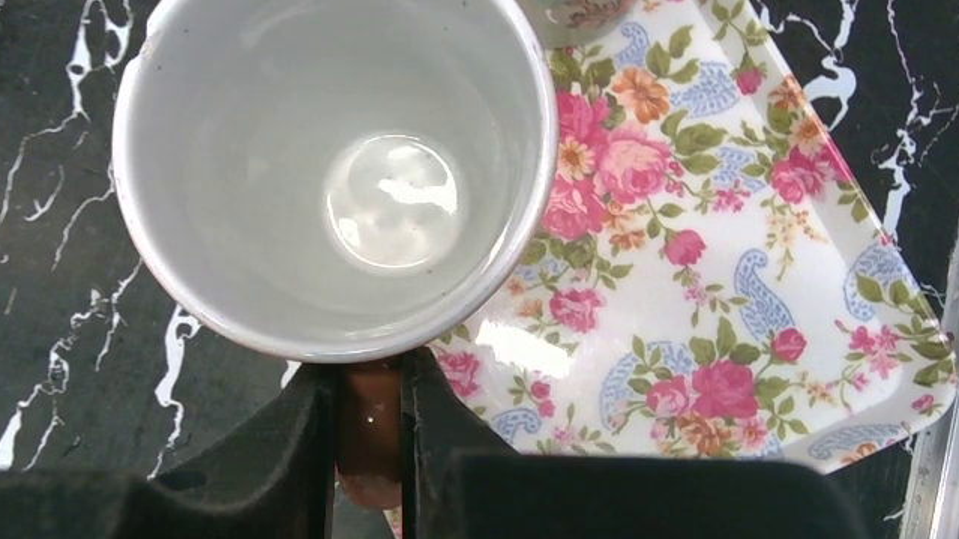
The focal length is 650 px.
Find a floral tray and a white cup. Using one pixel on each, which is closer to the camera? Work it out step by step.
Floral tray: pixel (730, 261), depth ≈ 25.5 cm
White cup: pixel (332, 126), depth ≈ 15.4 cm
Compare the depths: 15.4 < 25.5
Closer to the camera: white cup
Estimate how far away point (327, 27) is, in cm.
13.4
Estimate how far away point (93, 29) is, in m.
0.293
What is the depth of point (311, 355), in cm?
11.2
